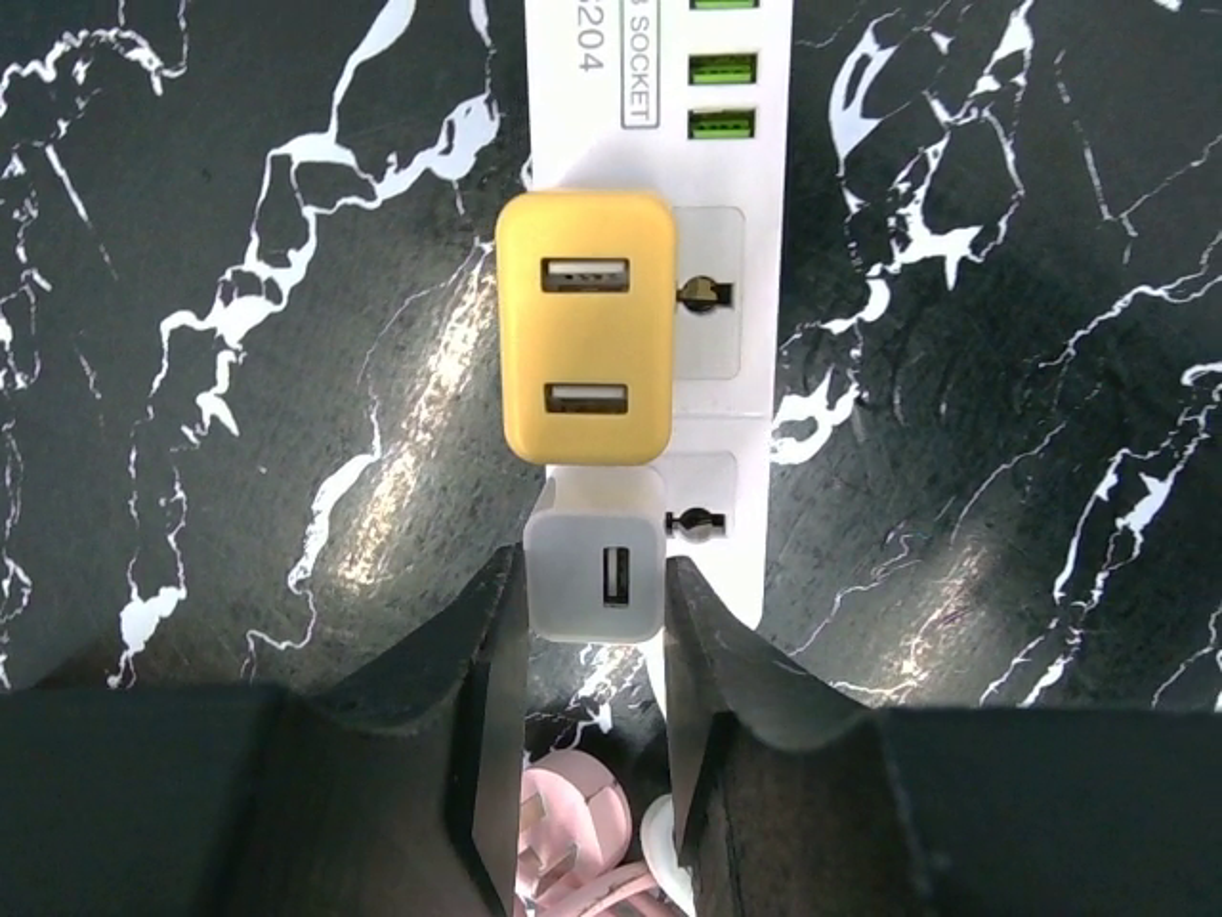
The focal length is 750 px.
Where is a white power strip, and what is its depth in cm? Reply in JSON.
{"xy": [617, 106], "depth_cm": 13.8}
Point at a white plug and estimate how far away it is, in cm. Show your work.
Location: (596, 526)
Opposite edges: (526, 554), (665, 554)
Size in pixels = 665 − 526 = 139 px
Real size ≈ 2.6 cm
Distance = focal length × real size ÷ size in pixels = 750 × 2.6 ÷ 139 = 14.0 cm
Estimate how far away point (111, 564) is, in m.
0.21
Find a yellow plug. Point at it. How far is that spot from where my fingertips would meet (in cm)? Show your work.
Where the fingertips would meet: pixel (604, 562), depth ≈ 14.9 cm
Yellow plug: pixel (583, 256), depth ≈ 11.9 cm
Ahead = object depth − fingertip depth = 11.9 − 14.9 = -3.0 cm
Right of the fingertips ≈ -0.3 cm
Down from the fingertips ≈ -5.3 cm
Straight-line distance = √(ahead² + right² + down²) = √((-3.0)² + (-0.3)² + (-5.3)²) = 6.1 cm
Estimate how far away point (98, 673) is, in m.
0.22
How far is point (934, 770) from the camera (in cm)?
3.3
